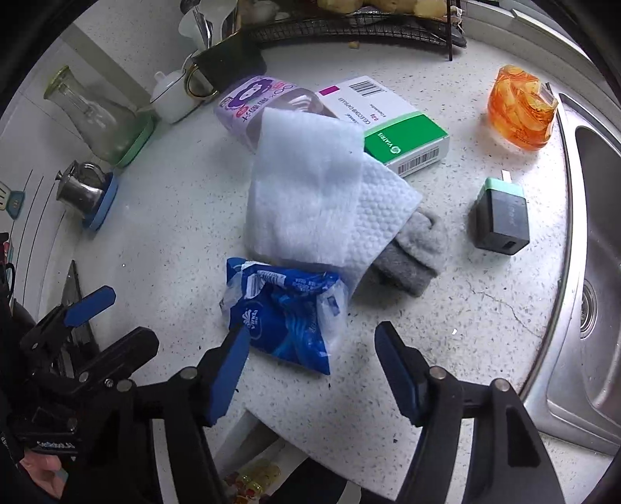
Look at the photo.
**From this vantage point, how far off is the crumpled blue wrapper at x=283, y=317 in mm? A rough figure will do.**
128

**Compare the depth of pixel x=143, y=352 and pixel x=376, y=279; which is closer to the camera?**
pixel x=143, y=352

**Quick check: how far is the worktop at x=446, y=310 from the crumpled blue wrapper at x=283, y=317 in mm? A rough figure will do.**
97

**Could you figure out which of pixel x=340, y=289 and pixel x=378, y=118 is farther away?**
pixel x=378, y=118

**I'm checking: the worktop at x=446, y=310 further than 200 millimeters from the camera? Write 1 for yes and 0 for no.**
0

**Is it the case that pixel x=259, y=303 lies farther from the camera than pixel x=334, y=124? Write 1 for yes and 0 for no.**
1

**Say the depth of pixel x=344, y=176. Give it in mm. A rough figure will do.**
124

